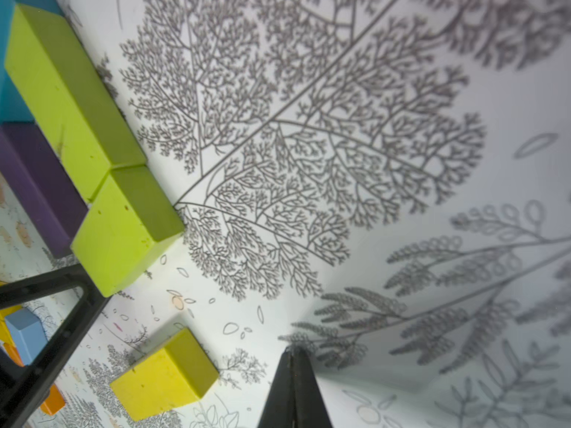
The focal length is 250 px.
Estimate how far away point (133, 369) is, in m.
0.14
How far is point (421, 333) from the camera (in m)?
0.07
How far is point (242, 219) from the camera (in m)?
0.09
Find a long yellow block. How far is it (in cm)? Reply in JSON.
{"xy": [162, 378], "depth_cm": 12.3}
